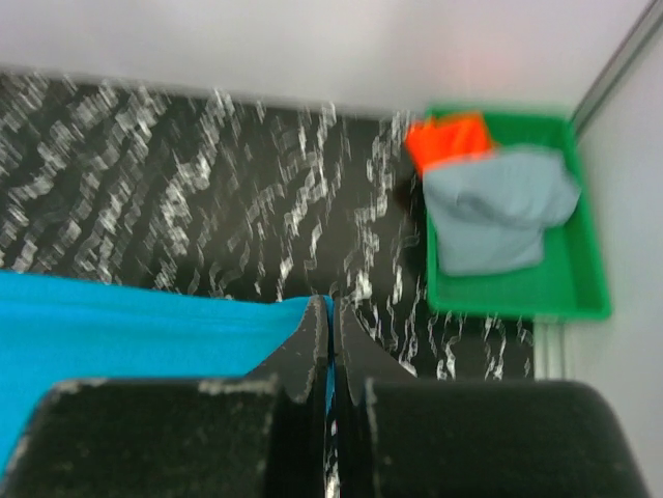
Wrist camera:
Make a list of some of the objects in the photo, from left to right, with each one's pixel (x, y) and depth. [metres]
orange cloth: [434, 142]; 0.623 m
gray cloth: [491, 215]; 0.565 m
green plastic tray: [570, 283]; 0.609 m

